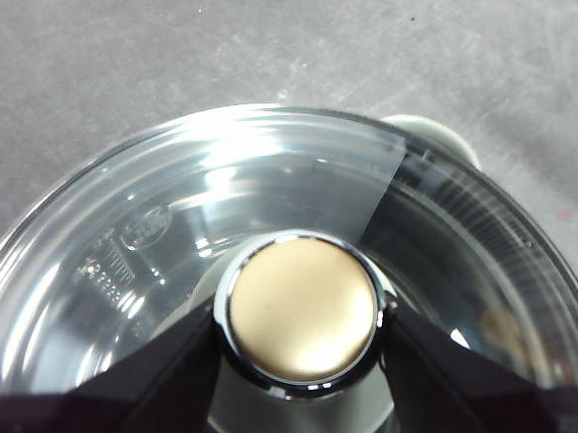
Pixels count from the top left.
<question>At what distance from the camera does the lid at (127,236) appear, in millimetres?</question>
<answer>around 208 mm</answer>
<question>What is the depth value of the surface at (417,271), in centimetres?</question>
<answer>around 23.4 cm</answer>
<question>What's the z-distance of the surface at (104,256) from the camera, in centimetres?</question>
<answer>around 20.2 cm</answer>
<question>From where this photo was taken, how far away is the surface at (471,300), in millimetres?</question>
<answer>around 217 mm</answer>
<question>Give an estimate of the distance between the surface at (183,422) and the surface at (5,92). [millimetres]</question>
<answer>around 392 mm</answer>
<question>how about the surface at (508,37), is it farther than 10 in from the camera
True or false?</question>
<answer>true</answer>
